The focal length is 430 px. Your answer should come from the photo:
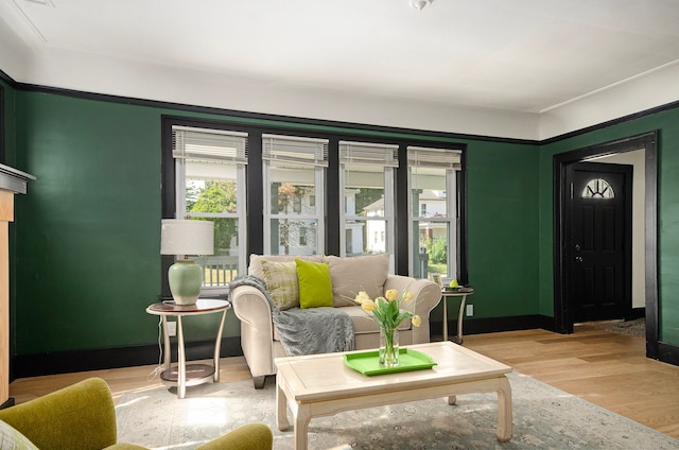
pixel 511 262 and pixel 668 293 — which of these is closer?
pixel 668 293

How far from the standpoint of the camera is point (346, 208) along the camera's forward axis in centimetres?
458

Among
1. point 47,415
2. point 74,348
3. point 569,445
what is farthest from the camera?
point 74,348

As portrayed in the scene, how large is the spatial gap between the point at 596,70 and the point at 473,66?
3.71 feet

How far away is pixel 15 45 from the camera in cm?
326

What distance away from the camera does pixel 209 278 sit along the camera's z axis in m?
4.10

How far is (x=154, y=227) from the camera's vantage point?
3811 millimetres

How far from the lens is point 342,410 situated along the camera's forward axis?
1.99 metres

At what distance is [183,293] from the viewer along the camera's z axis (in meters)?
3.18

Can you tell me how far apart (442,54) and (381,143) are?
4.24 ft

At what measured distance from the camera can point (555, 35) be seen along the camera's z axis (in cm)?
316

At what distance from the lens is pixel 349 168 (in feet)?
15.0

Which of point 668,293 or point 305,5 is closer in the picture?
point 305,5

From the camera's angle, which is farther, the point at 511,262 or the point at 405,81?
the point at 511,262

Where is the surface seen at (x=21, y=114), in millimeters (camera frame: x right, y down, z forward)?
(-2536, -885, 3428)

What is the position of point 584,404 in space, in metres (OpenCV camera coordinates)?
(1.59, 1.17, 2.80)

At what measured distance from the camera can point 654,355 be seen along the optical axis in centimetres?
388

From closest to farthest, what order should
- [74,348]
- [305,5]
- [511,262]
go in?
1. [305,5]
2. [74,348]
3. [511,262]

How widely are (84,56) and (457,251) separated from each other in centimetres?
413

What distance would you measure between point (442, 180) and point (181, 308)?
3228 millimetres

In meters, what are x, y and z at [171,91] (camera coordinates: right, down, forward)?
(-1.51, -1.20, 3.87)

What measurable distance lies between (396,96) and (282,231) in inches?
73.8

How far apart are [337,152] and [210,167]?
1.29 m
